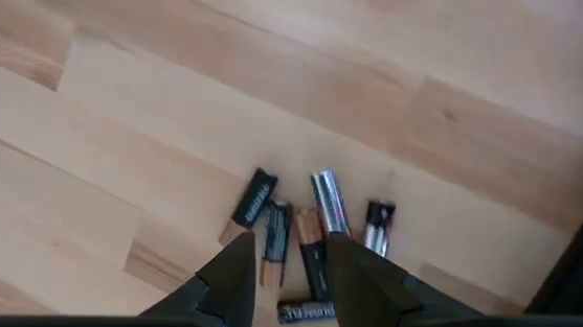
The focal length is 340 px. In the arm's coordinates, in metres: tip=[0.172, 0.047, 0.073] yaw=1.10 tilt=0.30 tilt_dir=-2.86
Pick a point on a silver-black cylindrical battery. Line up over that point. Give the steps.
Silver-black cylindrical battery: pixel (326, 183)
Going straight down, the gripper lands at: (305, 204)
Error right in the picture ≈ 0.010 m
Error up in the picture ≈ 0.013 m
Picture right, in the arm's axes = (cos(yaw), sin(yaw)) = (cos(1.10), sin(1.10)) = (0.454, 0.891)
Picture up, in the arm's axes = (-sin(yaw), cos(yaw)) = (-0.891, 0.454)
Move = error right · picture right + error up · picture up = 0.010 · (0.454, 0.891) + 0.013 · (-0.891, 0.454) = (-0.007, 0.015) m
Target = tip + move = (0.172, 0.047) + (-0.007, 0.015) = (0.165, 0.062) m
Distance to move = √((-0.007)² + 0.015²) = 0.017 m
Lined up before moving (within 0.02 m)? 0.017 < 0.02, so yes
